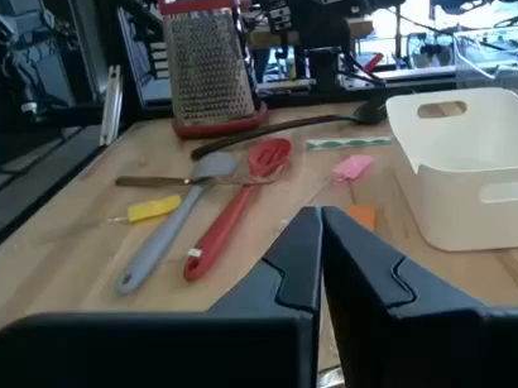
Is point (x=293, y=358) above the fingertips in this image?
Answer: No.
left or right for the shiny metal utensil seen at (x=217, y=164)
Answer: Should be left.
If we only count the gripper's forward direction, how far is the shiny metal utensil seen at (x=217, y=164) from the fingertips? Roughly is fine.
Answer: The shiny metal utensil seen at (x=217, y=164): 40 cm.
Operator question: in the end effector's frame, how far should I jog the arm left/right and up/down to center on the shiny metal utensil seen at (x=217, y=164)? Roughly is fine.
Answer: Move the gripper 10 cm left and 14 cm down.
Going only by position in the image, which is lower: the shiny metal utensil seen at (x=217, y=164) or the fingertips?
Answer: In the image, the fingertips appear lower than the shiny metal utensil seen at (x=217, y=164).
